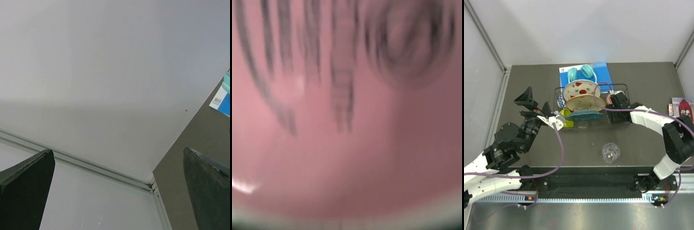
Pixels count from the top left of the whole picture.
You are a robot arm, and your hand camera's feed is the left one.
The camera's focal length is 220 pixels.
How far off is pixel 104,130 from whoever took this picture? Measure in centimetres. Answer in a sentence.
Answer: By my estimate, pixel 104,130 is 76.5 centimeters from the camera.
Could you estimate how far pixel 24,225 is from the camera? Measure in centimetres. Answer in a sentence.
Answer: Pixel 24,225 sits 10.2 centimeters from the camera.
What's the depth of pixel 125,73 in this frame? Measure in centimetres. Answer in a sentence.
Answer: The camera is separated from pixel 125,73 by 68.3 centimeters.
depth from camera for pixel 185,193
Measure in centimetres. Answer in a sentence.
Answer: Measured from the camera, pixel 185,193 is 64.1 centimeters away.
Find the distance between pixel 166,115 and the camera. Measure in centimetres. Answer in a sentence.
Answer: From where the picture was taken, pixel 166,115 is about 75.9 centimeters away.
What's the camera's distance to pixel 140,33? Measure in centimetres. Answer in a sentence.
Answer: The camera is separated from pixel 140,33 by 63.6 centimeters.
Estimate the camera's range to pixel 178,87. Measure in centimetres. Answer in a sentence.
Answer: By my estimate, pixel 178,87 is 71.8 centimeters from the camera.
